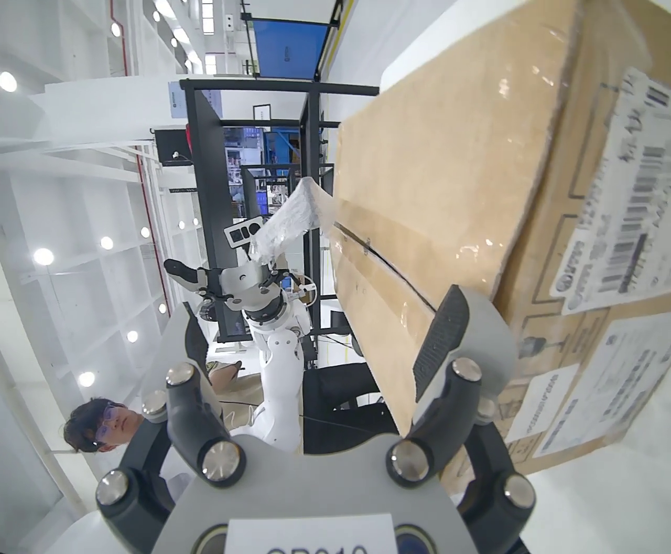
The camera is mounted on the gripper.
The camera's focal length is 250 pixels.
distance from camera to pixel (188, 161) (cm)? 356.6 cm from the camera.
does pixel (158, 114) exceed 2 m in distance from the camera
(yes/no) yes
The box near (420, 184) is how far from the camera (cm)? I'd estimate 13.0 cm.
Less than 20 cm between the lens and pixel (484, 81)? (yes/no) yes
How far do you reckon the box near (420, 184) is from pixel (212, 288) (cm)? Close to 25.8 cm.
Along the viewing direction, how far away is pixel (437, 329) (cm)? Maybe 8.9 cm.
